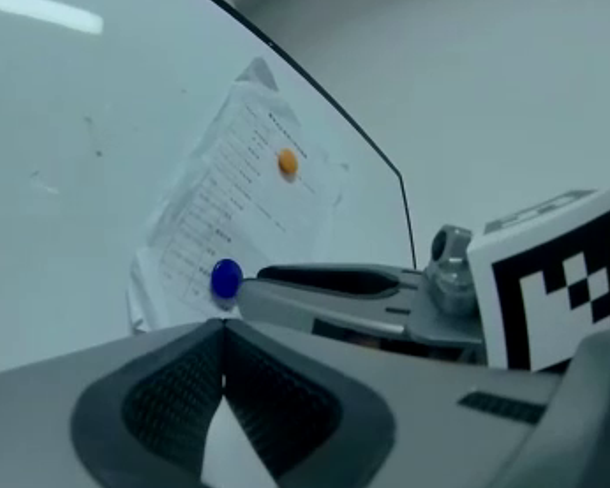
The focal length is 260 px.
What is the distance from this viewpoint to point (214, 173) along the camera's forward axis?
19.5 centimetres

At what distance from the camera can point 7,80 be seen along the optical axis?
68 mm

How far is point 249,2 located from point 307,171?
6.681 ft

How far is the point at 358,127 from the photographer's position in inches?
21.65

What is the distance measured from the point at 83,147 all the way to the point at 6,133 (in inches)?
1.83

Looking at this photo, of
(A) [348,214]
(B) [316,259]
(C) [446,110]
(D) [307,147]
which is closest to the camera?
(B) [316,259]

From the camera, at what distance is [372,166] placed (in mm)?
565

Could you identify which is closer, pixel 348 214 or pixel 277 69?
pixel 277 69

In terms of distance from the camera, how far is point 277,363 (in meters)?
0.08

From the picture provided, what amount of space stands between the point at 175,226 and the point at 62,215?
0.238ft

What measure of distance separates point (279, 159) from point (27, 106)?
23.4 centimetres

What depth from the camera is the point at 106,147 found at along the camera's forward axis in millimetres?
124

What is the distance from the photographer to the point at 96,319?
11.5cm

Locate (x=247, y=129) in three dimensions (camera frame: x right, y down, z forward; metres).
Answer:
(-0.052, -0.112, 0.240)

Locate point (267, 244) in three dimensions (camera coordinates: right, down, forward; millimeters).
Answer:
(-33, 1, 240)

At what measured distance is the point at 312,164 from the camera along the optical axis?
337 millimetres

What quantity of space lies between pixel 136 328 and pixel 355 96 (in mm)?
1228

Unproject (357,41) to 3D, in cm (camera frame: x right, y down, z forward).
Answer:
(32.5, -97.9, 113.4)

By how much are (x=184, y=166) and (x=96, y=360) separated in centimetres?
14.4

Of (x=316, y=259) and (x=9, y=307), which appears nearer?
(x=9, y=307)

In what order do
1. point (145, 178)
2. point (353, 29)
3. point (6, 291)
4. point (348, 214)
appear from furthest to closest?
point (353, 29) > point (348, 214) > point (145, 178) > point (6, 291)

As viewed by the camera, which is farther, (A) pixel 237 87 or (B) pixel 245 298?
(A) pixel 237 87

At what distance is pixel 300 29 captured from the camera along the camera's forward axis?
4.222 feet
